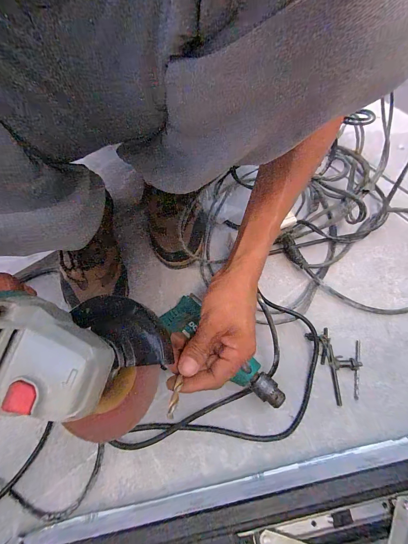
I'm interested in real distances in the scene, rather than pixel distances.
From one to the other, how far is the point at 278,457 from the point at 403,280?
13.11 inches

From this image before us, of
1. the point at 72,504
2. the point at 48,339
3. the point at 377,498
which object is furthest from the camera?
the point at 72,504

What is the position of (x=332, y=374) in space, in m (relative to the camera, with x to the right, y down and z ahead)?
(0.180, 0.143, 0.362)

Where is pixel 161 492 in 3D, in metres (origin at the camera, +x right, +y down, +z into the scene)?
(-0.052, 0.268, 0.316)

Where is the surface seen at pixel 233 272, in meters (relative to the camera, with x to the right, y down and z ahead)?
(0.028, 0.000, 0.248)

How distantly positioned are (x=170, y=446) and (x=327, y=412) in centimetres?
21.1

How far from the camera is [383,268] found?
434 millimetres

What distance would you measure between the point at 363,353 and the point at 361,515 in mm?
183

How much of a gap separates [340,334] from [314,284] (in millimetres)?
81

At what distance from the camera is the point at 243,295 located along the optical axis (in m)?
0.239

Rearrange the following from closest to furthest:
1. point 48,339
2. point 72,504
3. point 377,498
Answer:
1. point 48,339
2. point 377,498
3. point 72,504

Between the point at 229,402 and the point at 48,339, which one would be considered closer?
the point at 48,339

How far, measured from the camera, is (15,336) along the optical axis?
0.155 m

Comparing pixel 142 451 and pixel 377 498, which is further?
pixel 142 451

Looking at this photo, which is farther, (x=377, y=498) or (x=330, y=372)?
(x=330, y=372)

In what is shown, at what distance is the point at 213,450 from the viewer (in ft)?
1.094

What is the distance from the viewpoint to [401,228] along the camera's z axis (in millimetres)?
470

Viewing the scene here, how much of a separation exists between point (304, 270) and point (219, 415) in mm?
254

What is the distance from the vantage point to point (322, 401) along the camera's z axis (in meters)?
0.350

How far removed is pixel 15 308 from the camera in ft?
0.522

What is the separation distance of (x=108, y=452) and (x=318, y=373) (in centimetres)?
29.8

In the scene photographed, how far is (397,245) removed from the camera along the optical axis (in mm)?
458

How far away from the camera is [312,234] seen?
458mm
